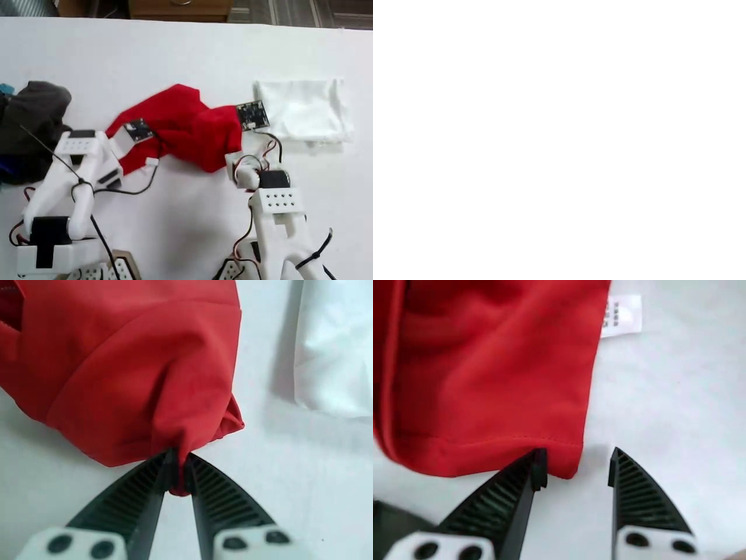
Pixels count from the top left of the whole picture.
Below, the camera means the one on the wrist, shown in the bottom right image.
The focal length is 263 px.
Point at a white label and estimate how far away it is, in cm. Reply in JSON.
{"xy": [620, 316], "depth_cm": 10.7}
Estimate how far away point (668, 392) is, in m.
0.12
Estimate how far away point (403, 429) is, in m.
0.12
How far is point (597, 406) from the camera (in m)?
0.12
